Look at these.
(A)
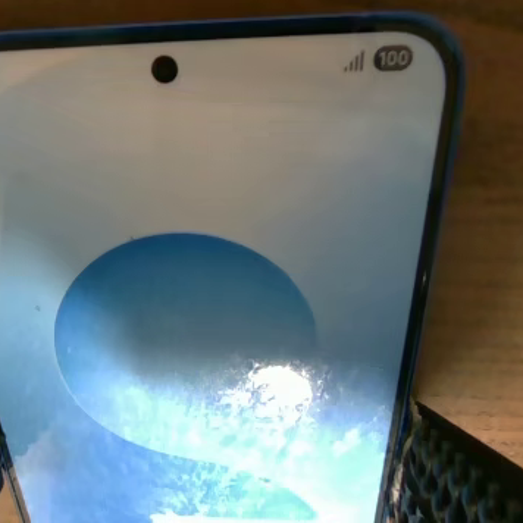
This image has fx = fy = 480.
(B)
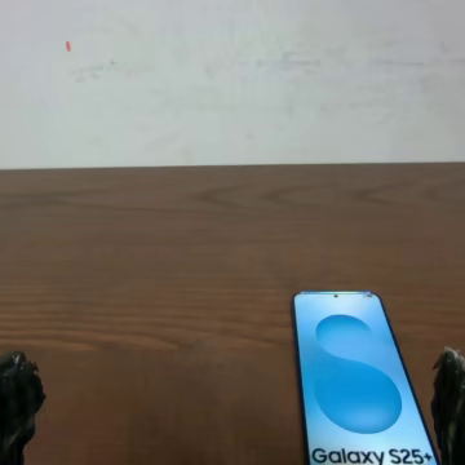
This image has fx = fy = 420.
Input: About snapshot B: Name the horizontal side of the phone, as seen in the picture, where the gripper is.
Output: left
